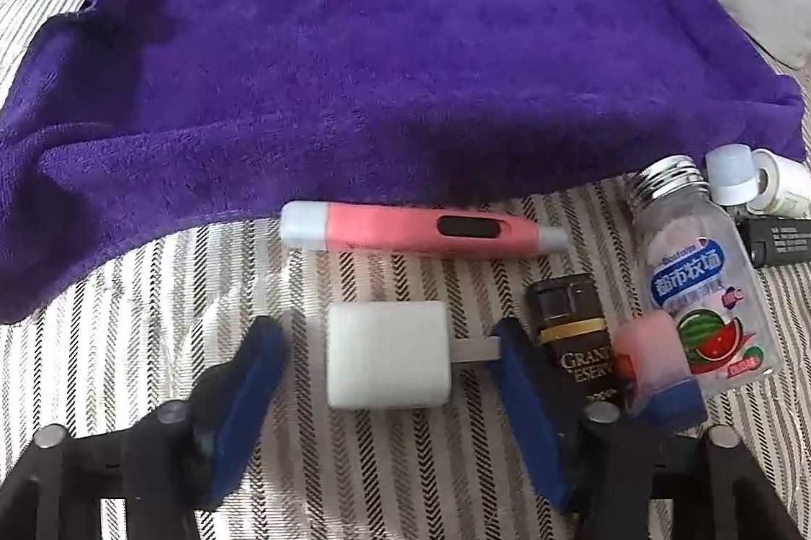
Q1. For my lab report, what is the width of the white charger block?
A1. About 0.029 m

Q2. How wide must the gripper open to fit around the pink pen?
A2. About 0.013 m

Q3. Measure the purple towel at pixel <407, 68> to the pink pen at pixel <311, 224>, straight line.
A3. About 0.083 m

